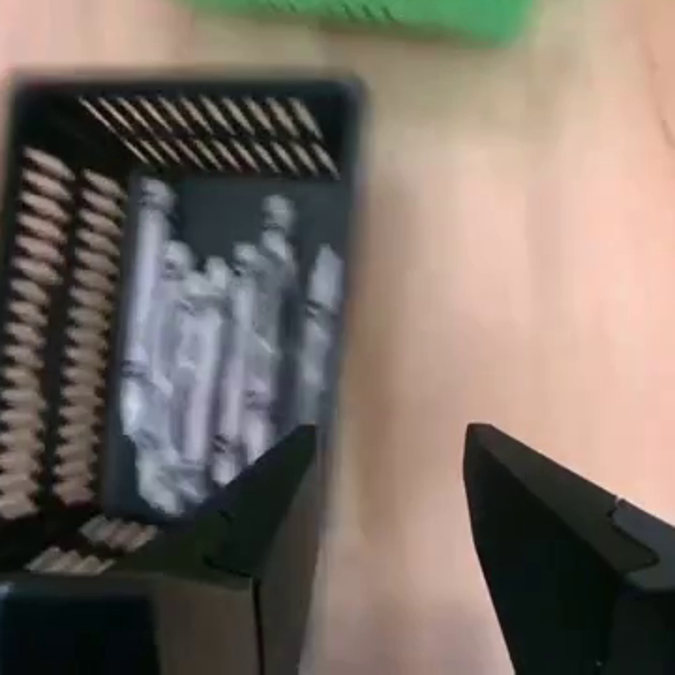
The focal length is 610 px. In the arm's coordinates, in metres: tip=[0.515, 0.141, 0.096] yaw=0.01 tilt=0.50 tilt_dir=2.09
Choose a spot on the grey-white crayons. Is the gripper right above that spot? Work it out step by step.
Grey-white crayons: at (214, 357)
Spot straight below the gripper: (446, 420)
Gap right in the image ≈ -0.078 m
Gap up in the image ≈ 0.021 m
Image right, in the arm's axes = (cos(yaw), sin(yaw)) = (cos(0.01), sin(0.01)) = (1.000, 0.010)
Image up, in the arm's axes = (-sin(yaw), cos(yaw)) = (-0.010, 1.000)
Move = gap right × image right + gap up × image up = -0.078 × (1.000, 0.010) + 0.021 × (-0.010, 1.000) = (-0.078, 0.020) m
New position = tip + move = (0.515, 0.141) + (-0.078, 0.020) = (0.437, 0.161) m
Distance to move = √((-0.078)² + 0.020²) = 0.081 m
Lined up (within 0.02 m)? 0.081 ≥ 0.02, so no
